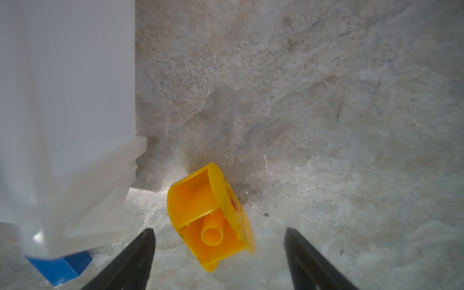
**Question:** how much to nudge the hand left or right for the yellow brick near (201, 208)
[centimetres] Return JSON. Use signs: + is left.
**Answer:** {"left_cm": 1.0}

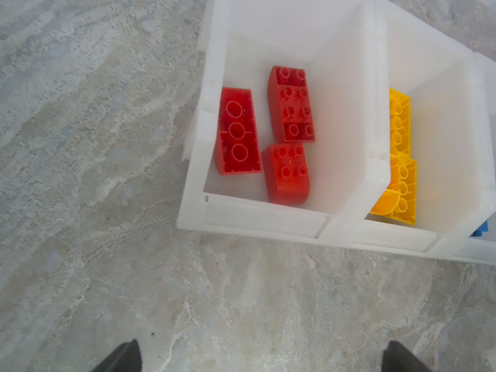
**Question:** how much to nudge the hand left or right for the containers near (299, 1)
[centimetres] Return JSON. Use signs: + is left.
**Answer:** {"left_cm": -3.3}

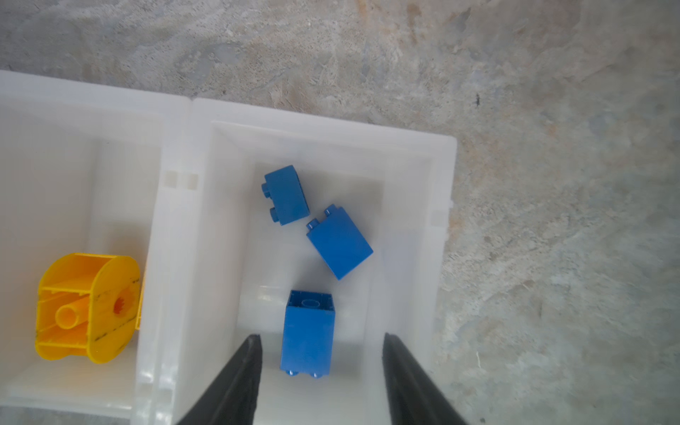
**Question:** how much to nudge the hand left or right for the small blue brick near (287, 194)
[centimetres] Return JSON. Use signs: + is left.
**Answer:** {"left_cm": 2.1}

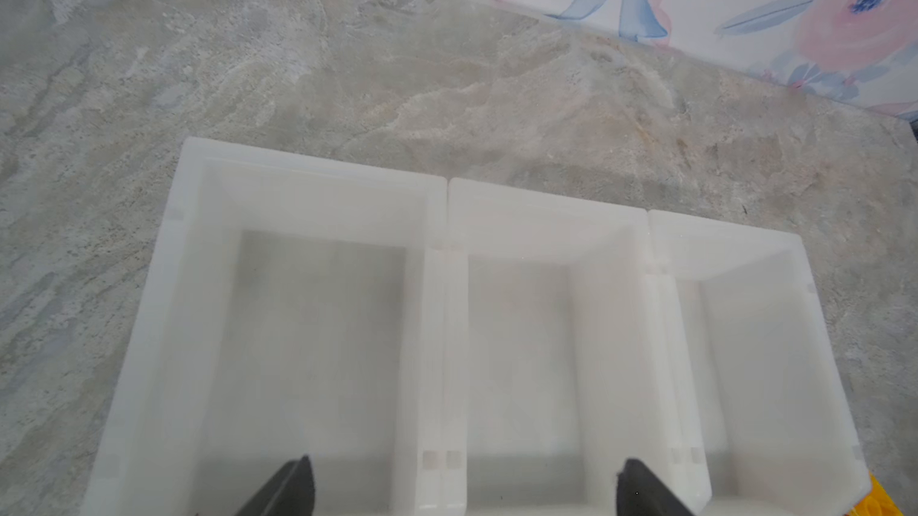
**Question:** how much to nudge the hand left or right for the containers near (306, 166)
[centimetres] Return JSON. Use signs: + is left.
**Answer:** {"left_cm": 7.2}

